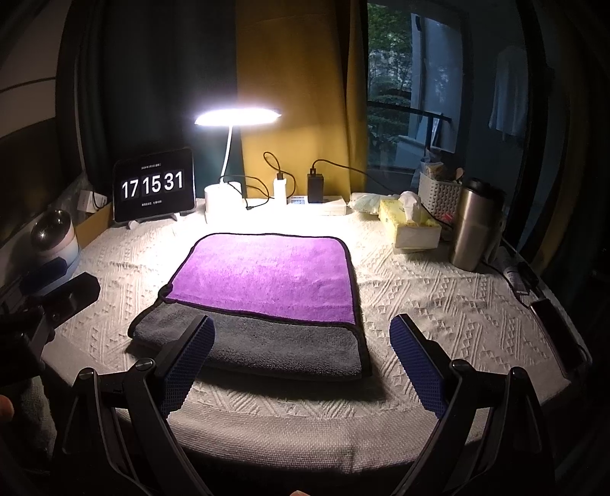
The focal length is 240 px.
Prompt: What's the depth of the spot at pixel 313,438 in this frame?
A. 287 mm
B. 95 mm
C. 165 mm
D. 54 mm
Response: C

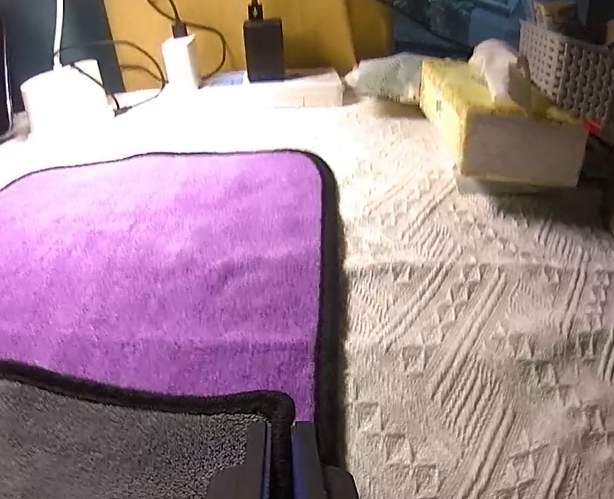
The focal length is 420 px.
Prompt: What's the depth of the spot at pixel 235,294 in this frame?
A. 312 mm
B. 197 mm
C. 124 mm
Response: B

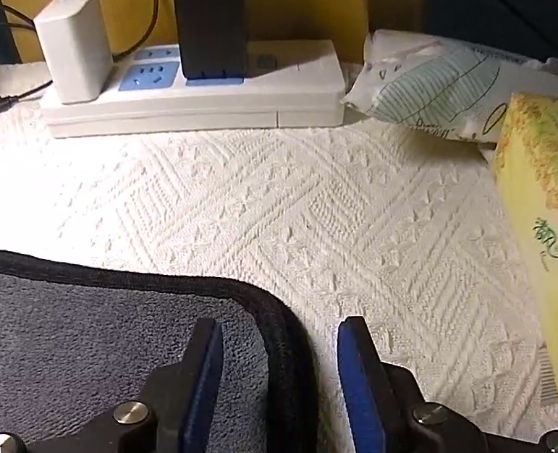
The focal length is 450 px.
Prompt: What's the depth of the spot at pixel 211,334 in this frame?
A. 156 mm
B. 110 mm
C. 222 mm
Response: B

